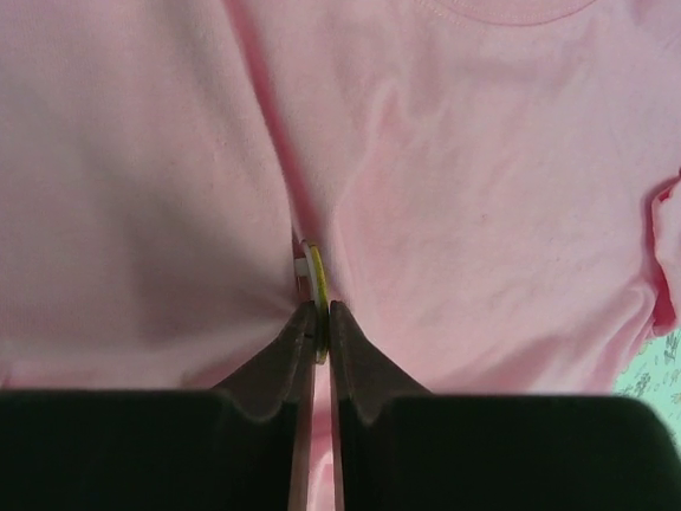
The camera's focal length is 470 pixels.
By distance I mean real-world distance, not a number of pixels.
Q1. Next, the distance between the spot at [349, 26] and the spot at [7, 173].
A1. approximately 10.9 centimetres

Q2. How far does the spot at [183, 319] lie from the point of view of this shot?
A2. approximately 15.5 centimetres

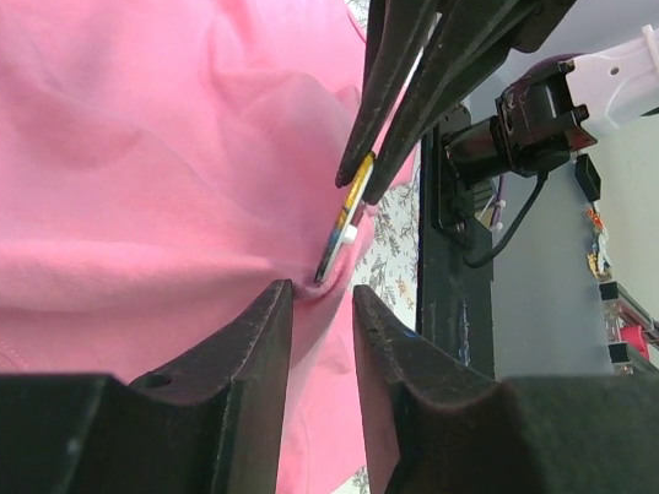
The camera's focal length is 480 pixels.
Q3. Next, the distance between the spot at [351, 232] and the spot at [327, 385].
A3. approximately 20.3 centimetres

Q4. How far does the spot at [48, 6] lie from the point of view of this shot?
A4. approximately 25.1 centimetres

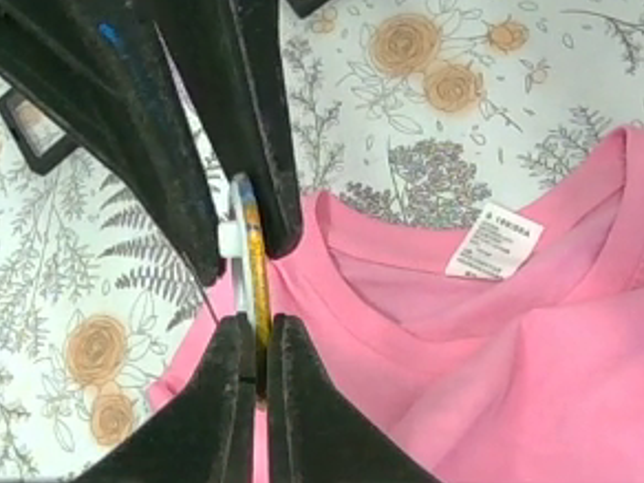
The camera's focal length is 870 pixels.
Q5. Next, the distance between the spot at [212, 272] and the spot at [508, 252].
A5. approximately 26.6 centimetres

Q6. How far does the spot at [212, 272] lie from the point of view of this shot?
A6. approximately 16.4 centimetres

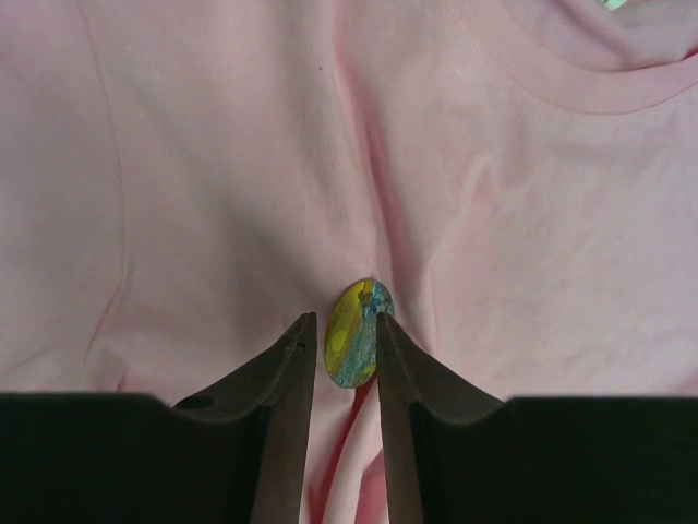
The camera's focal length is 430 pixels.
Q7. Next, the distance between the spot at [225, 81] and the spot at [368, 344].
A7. approximately 10.7 centimetres

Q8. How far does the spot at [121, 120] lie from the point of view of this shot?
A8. approximately 13.2 centimetres

